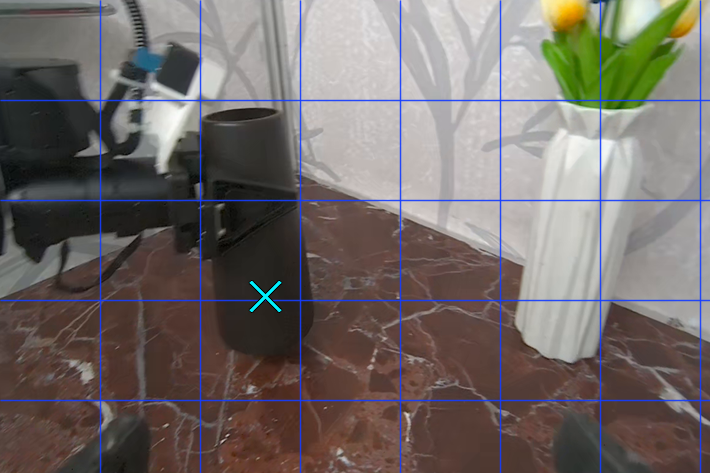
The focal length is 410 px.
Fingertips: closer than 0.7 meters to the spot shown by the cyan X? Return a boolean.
true
